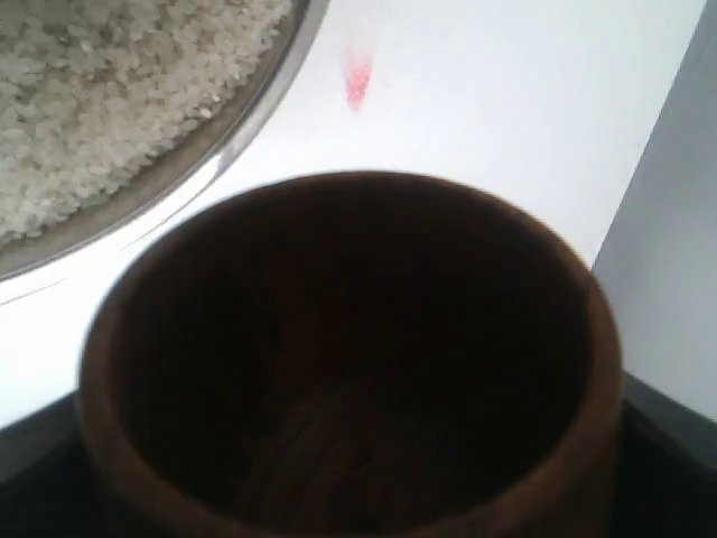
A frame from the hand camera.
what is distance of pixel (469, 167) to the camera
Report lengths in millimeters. 306 millimeters
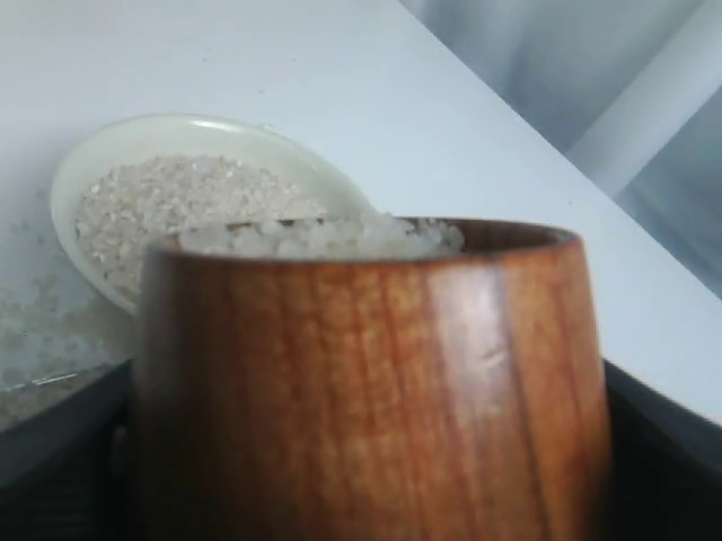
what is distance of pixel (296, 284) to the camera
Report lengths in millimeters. 66 millimeters
